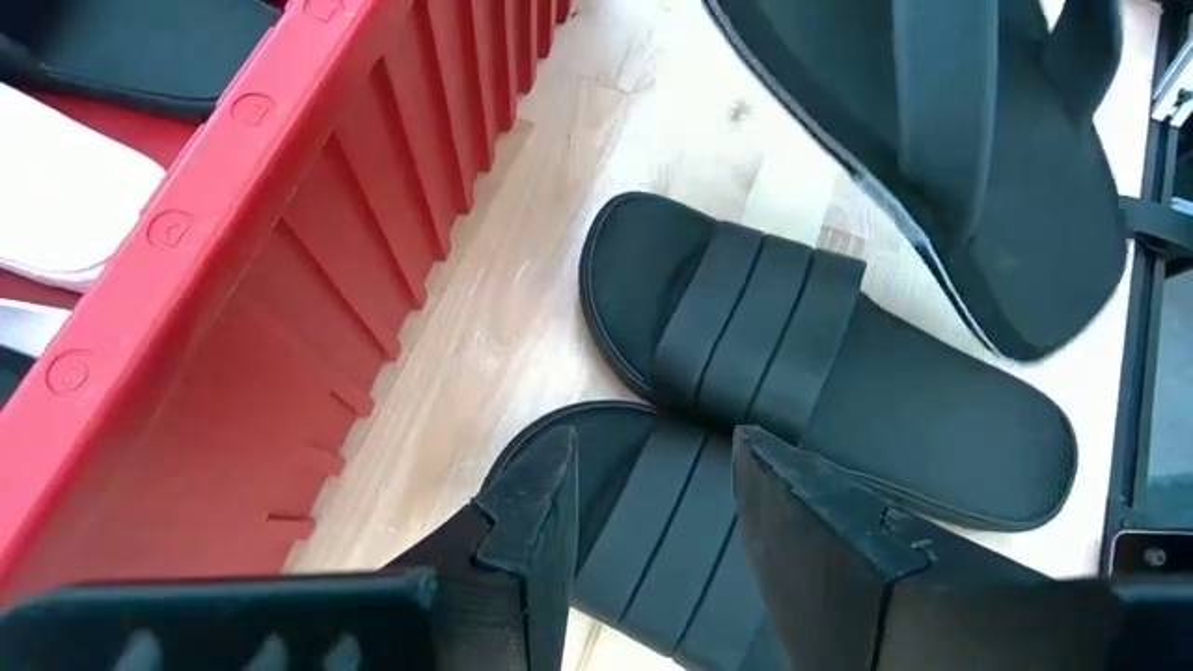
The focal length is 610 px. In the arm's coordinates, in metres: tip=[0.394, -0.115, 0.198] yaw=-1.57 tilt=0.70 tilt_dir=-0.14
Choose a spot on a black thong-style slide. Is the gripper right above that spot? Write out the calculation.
Black thong-style slide: pixel (146, 54)
Going straight down, the gripper lands at: (578, 517)
Gap right in the image ≈ -0.241 m
Gap up in the image ≈ 0.239 m
Image right, in the arm's axes = (cos(yaw), sin(yaw)) = (cos(-1.57), sin(-1.57)) = (0.001, -1.000)
Image up, in the arm's axes = (-sin(yaw), cos(yaw)) = (1.000, 0.001)
Move = gap right × image right + gap up × image up = -0.241 × (0.001, -1.000) + 0.239 × (1.000, 0.001) = (0.239, 0.241) m
Goal = tip + move = (0.394, -0.115) + (0.239, 0.241) = (0.633, 0.126) m
Distance to move = √(0.239² + 0.241²) = 0.339 m
Lined up (within 0.02 m)? 0.339 ≥ 0.02, so no
